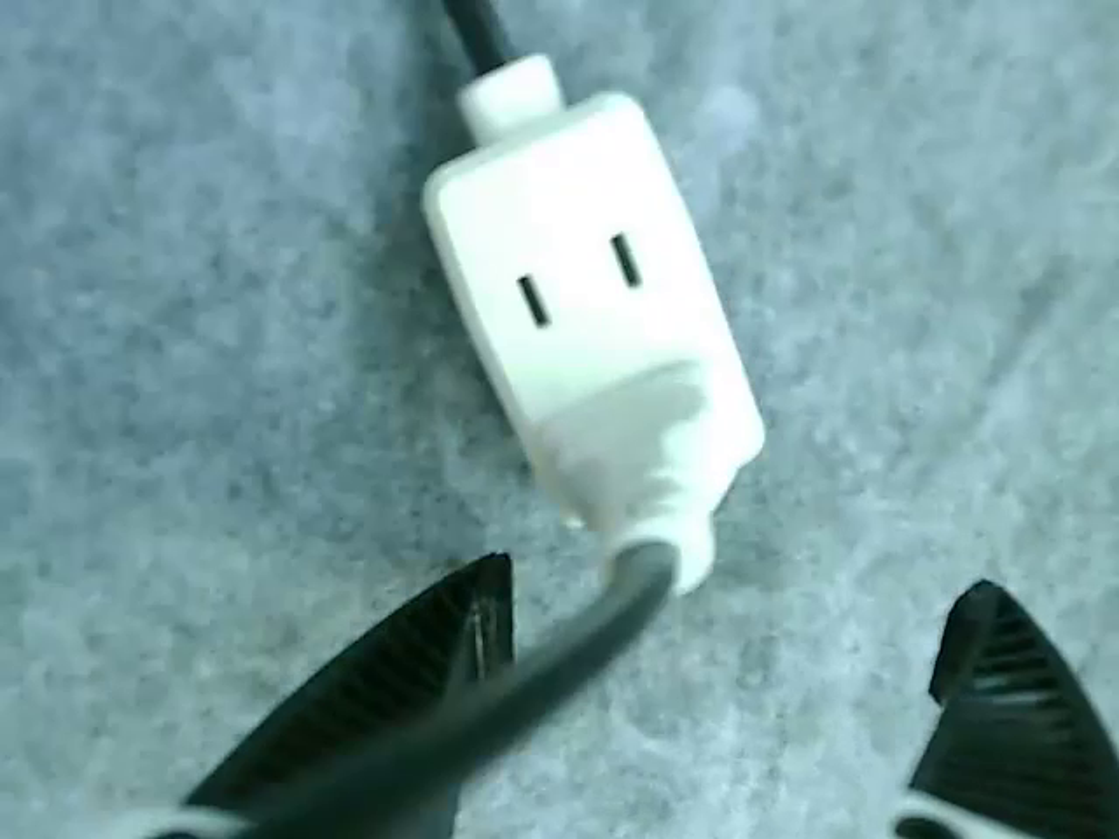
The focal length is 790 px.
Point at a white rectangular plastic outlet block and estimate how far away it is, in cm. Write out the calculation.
Pixel: (569, 249)
Edges: (481, 355), (706, 265)
Size in pixels = sqrt((706 - 481)^2 + (355 - 265)^2) = 242 px
Physical size ≈ 3.3 cm
Distance from the camera = focal length * physical size / size in pixels = 790 * 3.3 / 242 = 10.8 cm
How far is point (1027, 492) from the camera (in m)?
0.142
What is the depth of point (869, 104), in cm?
11.6
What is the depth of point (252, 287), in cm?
10.9
